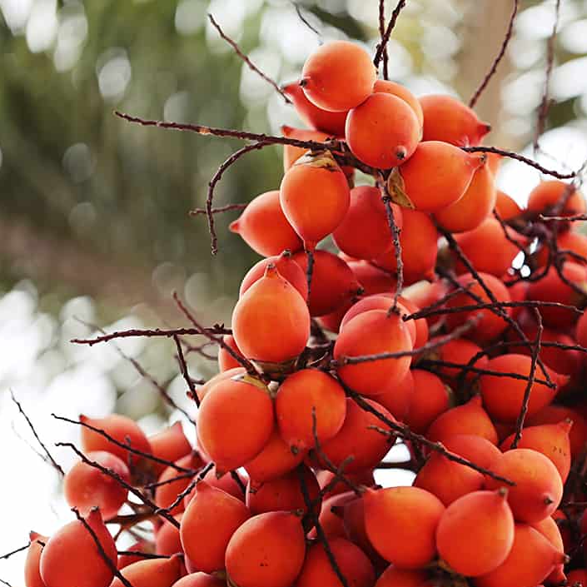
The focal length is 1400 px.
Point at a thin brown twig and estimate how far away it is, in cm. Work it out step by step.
Location: (248, 60)
Edge pixels: (206, 15), (290, 103)
Size in the image = √((290 - 206)² + (103 - 15)²) = 122 px
True size ≈ 4.6 cm
Distance from the camera = focal length · true size / size in the image = 1400 · 4.6 / 122 = 52.8 cm
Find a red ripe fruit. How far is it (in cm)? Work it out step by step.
Location: (271, 320)
Edge pixels: (271, 361), (272, 264)
Size in the image = √((272 - 271)² + (361 - 264)²) = 97 px
True size ≈ 3.3 cm
Distance from the camera = focal length · true size / size in the image = 1400 · 3.3 / 97 = 47.6 cm
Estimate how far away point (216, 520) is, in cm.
48.8
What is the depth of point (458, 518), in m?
0.454
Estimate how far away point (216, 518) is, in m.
0.489
